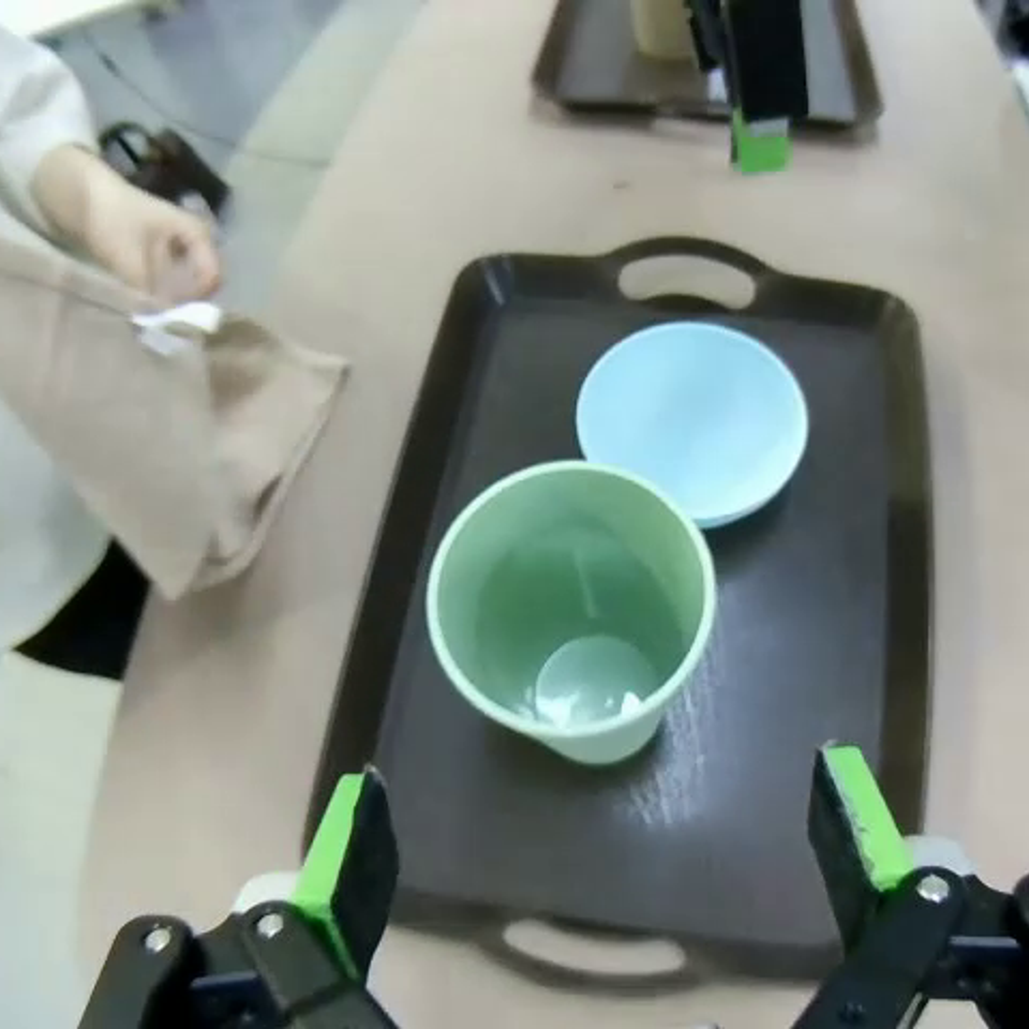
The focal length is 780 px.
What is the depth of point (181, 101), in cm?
222.1
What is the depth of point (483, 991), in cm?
32.6
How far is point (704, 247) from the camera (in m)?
0.45
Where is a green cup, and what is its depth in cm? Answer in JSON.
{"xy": [571, 614], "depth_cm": 35.2}
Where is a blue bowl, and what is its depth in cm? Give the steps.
Position in the image: (693, 419)
Edge pixels: (600, 357), (793, 472)
Apparent span = √((793 − 600)² + (472 − 357)²) = 225 px
True span ≈ 11.5 cm
Depth = focal length × true span / apparent span = 780 × 11.5 / 225 = 39.9 cm
